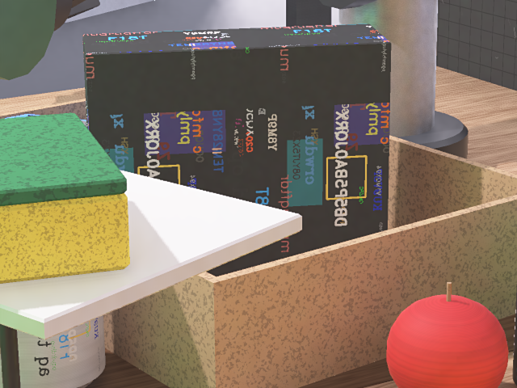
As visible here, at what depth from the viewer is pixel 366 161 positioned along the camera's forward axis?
0.93 meters

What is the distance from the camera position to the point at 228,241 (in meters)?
0.59

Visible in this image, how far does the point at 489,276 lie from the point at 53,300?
1.346ft

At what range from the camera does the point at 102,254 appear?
1.804ft

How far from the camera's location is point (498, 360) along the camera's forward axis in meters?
0.75

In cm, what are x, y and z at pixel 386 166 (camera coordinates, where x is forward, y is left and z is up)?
(93.3, -8.2, 1.8)

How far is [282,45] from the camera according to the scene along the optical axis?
90.1cm

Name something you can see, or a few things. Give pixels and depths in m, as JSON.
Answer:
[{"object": "box", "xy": [253, 121], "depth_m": 0.911}]

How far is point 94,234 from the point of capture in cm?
54.7

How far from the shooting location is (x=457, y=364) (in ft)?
2.44

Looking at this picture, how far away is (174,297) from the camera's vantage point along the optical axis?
78.3cm

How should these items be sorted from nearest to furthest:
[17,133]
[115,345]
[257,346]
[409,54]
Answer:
[17,133] < [257,346] < [115,345] < [409,54]

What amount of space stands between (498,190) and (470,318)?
0.19m

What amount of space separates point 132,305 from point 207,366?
0.240 ft

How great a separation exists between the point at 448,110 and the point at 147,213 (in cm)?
80.0

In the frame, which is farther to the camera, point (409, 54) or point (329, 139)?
point (409, 54)

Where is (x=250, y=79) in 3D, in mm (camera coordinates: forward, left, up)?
(903, 5, 71)

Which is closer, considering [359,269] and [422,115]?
[359,269]
